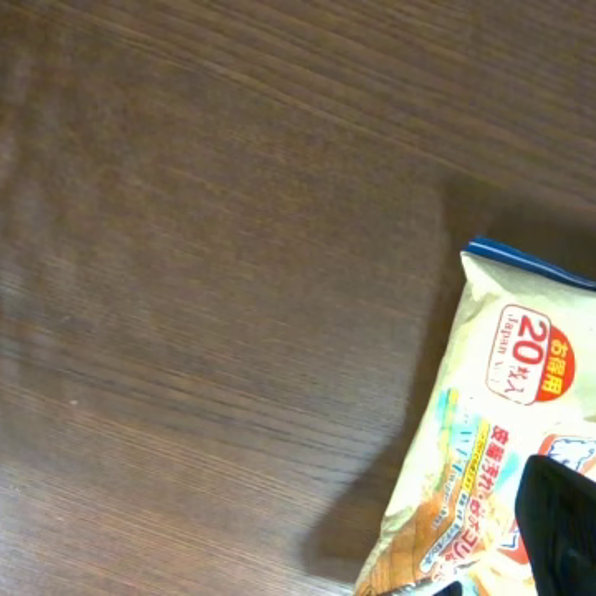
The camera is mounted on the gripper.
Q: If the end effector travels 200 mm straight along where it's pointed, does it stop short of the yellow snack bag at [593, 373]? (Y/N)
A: N
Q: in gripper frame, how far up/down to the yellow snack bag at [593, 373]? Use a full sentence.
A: The gripper's vertical error to the yellow snack bag at [593, 373], expressed in its own frame, is 48 mm down.
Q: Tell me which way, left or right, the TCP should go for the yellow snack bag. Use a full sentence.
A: The side of the gripper that the yellow snack bag is on is the right.
